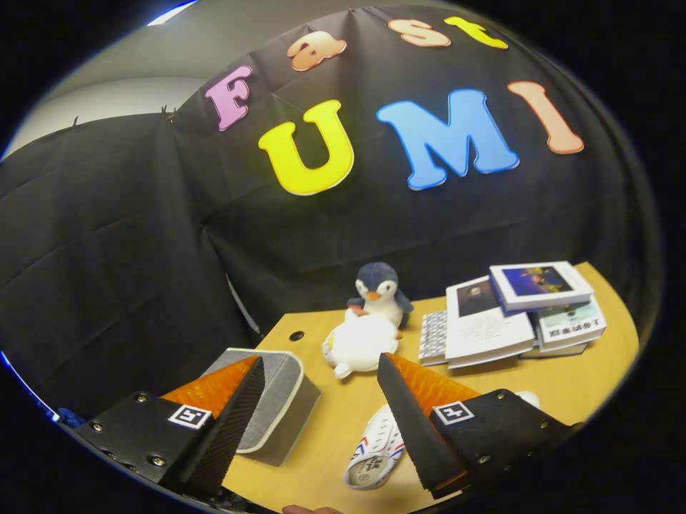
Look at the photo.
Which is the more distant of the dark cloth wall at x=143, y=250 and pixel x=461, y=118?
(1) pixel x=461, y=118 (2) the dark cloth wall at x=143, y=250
2
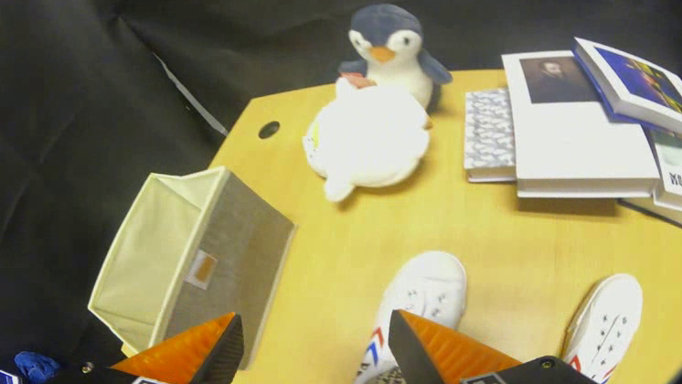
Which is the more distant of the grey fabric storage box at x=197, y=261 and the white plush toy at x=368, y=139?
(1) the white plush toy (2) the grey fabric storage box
1
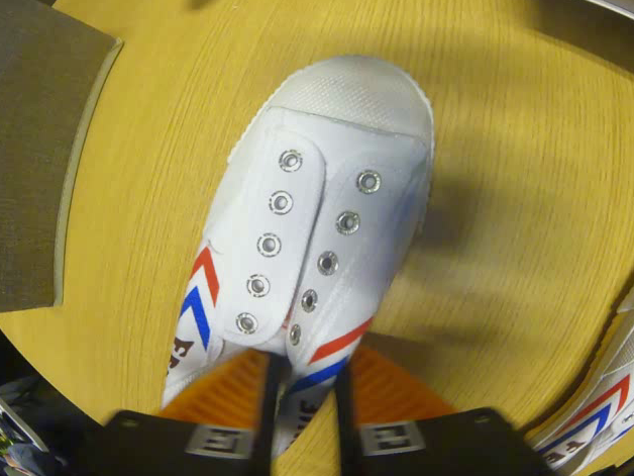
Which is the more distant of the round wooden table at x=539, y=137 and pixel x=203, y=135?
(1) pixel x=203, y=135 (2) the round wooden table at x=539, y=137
1
